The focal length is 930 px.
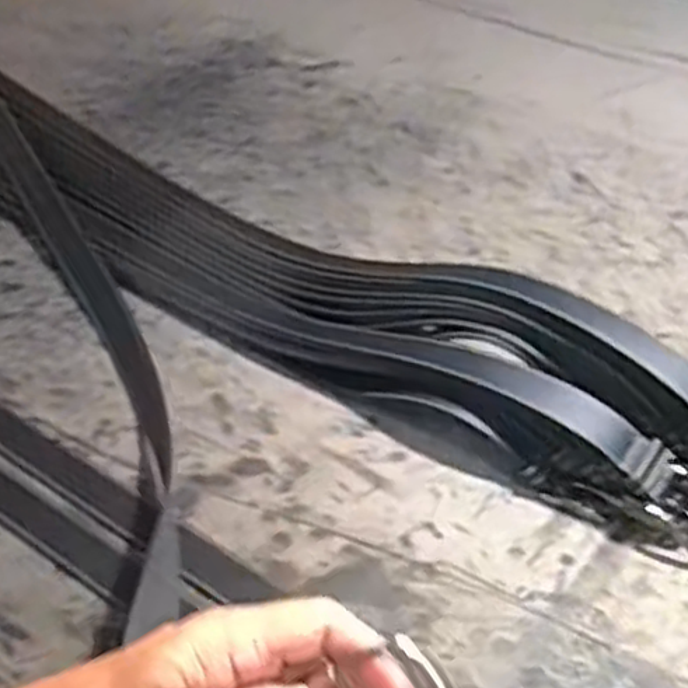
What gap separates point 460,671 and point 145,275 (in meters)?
0.430

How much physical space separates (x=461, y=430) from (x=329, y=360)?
11.9 cm

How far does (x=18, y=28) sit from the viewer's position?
3.833 ft

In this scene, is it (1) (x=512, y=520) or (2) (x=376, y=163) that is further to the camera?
(2) (x=376, y=163)

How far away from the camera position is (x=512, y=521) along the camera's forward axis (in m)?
0.619

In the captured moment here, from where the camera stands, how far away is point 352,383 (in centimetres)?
69.6

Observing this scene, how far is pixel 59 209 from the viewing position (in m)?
0.867

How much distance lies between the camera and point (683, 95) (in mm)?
983

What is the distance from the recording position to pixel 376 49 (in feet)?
3.594

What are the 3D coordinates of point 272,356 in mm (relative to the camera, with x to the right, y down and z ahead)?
(-56, 11, 733)

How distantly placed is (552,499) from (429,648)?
0.144 metres

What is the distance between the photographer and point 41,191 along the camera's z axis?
88.5cm

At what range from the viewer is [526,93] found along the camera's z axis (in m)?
1.023

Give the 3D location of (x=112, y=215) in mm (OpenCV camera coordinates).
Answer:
(-204, -112, 834)

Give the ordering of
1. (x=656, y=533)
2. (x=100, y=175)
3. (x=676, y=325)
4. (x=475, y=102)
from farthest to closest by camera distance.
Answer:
(x=475, y=102) → (x=100, y=175) → (x=676, y=325) → (x=656, y=533)

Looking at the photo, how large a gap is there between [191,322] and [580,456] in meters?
0.333

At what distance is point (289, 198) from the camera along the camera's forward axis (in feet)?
2.945

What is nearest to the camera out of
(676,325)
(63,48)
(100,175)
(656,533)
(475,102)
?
(656,533)

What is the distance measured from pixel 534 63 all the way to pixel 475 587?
0.687 meters

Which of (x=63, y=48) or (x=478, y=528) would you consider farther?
(x=63, y=48)

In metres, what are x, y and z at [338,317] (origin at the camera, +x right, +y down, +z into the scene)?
(-0.004, -0.019, 0.718)

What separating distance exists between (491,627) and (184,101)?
686 millimetres

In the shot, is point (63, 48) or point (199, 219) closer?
point (199, 219)
